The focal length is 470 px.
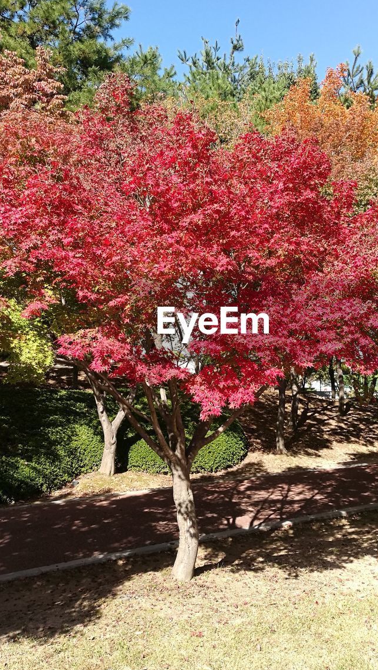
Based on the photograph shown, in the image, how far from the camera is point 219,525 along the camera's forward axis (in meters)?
10.4

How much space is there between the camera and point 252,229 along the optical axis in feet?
23.9

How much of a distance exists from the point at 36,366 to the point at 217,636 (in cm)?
683

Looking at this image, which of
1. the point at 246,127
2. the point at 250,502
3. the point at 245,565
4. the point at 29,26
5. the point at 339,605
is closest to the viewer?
the point at 339,605

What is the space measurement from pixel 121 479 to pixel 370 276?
9.04 metres

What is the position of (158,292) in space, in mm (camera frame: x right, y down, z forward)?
(-423, -596, 6622)

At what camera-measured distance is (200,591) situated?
751cm

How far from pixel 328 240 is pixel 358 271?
101 centimetres

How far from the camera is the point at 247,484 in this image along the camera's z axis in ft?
45.1

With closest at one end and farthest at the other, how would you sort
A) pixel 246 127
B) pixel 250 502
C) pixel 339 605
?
pixel 339 605, pixel 250 502, pixel 246 127

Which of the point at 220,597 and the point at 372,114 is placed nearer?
the point at 220,597

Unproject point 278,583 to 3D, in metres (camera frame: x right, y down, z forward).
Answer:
(1.48, 4.10, 7.90)

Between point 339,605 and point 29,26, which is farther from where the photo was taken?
point 29,26

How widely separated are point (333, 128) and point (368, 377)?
39.1 ft

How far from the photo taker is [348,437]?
19990 millimetres

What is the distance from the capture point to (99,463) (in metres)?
14.0

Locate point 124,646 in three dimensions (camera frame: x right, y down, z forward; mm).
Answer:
(-809, 3886, 6009)

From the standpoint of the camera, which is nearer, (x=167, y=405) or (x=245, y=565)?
(x=245, y=565)

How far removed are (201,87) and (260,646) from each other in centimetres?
2409

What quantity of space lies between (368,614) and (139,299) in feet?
18.1

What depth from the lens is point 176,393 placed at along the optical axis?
8.07m

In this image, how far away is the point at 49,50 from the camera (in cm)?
1904

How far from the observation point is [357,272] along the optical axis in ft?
24.9
